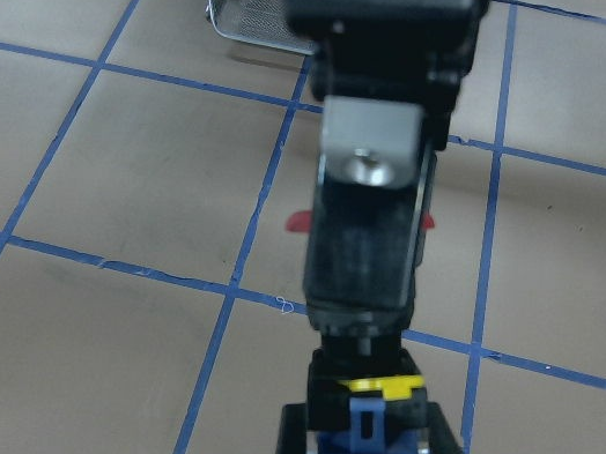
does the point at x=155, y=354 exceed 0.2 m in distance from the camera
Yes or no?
yes
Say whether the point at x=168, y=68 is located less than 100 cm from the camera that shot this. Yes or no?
yes
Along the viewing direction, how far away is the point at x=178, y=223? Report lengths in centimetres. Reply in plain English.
In this image, the depth of the point at x=178, y=223 is roughly 55.5 cm.
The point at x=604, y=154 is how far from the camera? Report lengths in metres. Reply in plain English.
From the lens, the point at x=604, y=154 is about 0.597 m away.
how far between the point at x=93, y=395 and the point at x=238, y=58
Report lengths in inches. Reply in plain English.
Straight-line distance, the point at x=93, y=395 to the point at x=238, y=58: 16.2 in.
